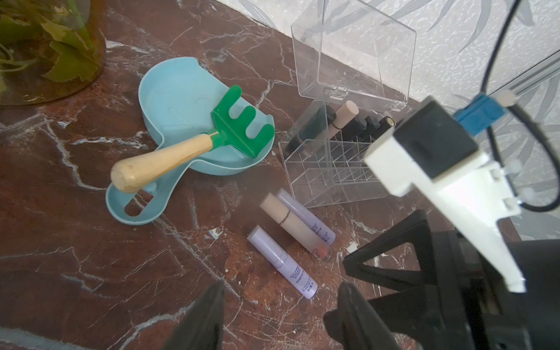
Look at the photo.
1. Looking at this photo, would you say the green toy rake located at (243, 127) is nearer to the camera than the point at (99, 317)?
No.
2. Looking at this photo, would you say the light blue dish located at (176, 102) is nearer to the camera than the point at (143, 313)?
No.
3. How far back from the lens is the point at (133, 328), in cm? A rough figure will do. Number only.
18
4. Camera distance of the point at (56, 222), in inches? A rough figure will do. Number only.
7
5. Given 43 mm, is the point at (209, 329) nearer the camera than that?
No.
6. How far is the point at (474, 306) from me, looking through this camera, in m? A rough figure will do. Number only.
0.12
